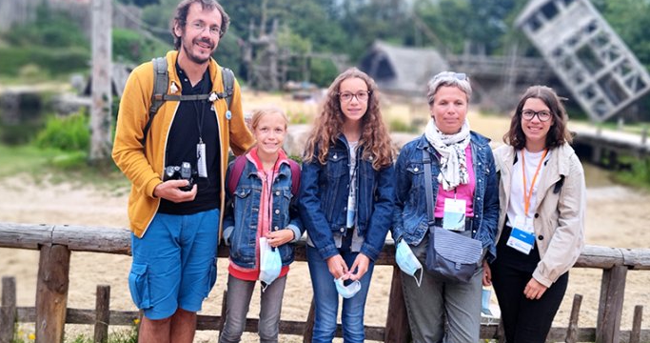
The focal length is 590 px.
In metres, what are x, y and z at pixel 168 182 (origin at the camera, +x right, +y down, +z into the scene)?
(-0.67, 0.05, 2.53)

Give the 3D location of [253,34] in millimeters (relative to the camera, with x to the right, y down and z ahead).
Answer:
(-929, -1779, 7706)

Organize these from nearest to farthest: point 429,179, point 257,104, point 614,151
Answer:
point 429,179 → point 257,104 → point 614,151

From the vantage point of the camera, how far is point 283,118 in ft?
9.33

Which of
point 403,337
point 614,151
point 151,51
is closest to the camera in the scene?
point 403,337

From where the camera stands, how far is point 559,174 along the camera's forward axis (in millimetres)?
2698

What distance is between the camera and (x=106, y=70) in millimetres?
9299

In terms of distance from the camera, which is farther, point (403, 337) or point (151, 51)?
point (151, 51)

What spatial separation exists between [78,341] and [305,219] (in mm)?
1688

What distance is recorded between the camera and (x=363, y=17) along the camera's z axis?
77.1 ft

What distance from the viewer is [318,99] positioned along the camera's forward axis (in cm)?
727

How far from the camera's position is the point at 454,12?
28.5 metres

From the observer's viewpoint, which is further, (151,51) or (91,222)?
(151,51)

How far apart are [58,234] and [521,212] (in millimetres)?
2430

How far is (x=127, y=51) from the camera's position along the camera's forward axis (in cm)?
911

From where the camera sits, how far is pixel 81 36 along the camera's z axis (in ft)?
96.8

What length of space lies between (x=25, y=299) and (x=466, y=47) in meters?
19.8

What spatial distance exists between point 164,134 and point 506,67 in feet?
69.9

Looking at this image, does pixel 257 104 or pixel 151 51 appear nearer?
pixel 257 104

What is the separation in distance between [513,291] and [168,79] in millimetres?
1898

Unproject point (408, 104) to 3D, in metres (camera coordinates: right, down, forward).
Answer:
(2.41, -1.93, 16.92)

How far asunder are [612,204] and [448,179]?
7.17 metres

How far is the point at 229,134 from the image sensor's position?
296cm
